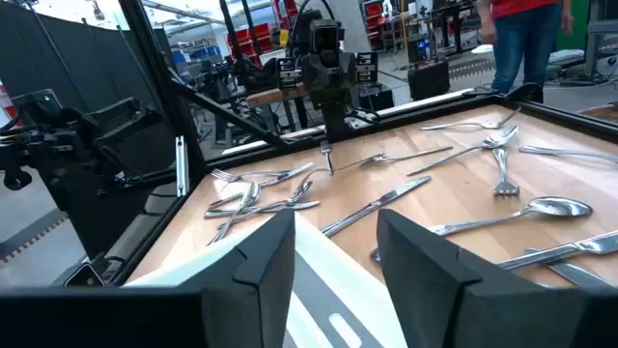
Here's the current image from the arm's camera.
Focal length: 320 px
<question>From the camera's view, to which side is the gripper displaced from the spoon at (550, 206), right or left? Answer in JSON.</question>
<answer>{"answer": "left"}</answer>
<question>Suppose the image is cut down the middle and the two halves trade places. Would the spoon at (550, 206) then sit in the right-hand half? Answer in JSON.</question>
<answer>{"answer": "no"}</answer>
